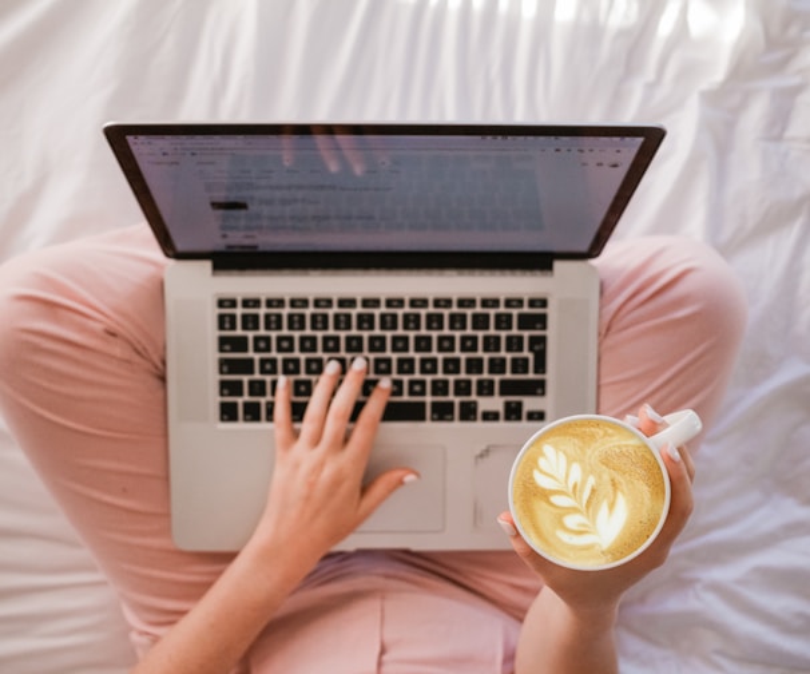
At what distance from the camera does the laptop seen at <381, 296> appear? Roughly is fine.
108 cm.

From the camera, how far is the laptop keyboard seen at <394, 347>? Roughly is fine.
109 cm.

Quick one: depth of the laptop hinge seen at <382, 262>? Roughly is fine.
109 cm.

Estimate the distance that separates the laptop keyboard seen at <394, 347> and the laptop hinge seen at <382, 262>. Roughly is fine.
7 cm.

